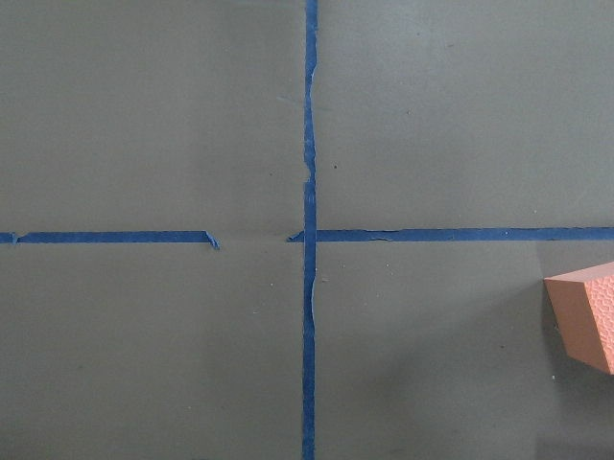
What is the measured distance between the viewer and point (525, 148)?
1.152 ft

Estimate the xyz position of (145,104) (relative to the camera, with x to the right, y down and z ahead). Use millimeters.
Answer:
(-144, -110, 393)

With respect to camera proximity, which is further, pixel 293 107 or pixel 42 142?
pixel 42 142

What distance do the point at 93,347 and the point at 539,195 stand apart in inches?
15.43

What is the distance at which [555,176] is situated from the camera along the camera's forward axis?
0.347m

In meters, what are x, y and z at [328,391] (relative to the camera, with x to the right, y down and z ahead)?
(0.016, 0.132, 0.358)

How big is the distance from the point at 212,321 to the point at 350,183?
164 mm

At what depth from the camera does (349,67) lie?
372mm

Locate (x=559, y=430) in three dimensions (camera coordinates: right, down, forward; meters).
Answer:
(0.191, 0.153, 0.335)

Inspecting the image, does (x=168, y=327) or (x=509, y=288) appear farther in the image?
(x=168, y=327)

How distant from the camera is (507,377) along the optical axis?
34.2 cm

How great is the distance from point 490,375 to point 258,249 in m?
0.209

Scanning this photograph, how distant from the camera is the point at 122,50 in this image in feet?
1.307

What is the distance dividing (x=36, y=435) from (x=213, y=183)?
0.271 meters

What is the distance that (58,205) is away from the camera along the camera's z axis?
0.397 m

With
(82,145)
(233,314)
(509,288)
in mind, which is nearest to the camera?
(509,288)

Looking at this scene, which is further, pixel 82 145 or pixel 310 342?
pixel 82 145

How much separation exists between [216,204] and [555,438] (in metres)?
0.324

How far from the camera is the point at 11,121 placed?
1.338 feet

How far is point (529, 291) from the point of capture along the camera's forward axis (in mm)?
344

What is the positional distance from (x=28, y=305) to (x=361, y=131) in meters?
0.331

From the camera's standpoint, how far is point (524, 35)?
0.356m

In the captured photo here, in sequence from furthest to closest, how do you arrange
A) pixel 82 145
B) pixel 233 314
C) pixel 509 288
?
pixel 82 145 > pixel 233 314 > pixel 509 288
